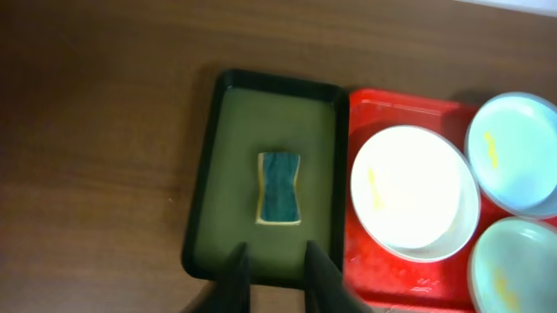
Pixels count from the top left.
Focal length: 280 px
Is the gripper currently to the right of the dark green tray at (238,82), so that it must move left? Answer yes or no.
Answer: Yes
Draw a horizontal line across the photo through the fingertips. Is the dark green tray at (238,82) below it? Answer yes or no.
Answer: No.
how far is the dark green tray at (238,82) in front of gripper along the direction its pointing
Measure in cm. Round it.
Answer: That'd be 35 centimetres.
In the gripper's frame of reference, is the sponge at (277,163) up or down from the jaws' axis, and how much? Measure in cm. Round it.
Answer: Move 10 centimetres down.
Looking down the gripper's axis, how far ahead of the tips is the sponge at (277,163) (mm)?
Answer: Roughly 254 millimetres ahead of the tips.
